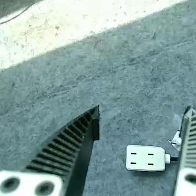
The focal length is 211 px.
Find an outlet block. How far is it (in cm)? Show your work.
Pixel: (147, 158)
Edges: (126, 157), (170, 159)
Size in pixels = sqrt((170 - 126)^2 + (159 - 157)^2) = 44 px
Real size ≈ 5.6 cm
Distance = focal length * real size / size in pixels = 211 * 5.6 / 44 = 26.9 cm
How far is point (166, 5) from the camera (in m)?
0.320
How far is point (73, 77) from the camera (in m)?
0.312
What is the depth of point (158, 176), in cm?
27.5
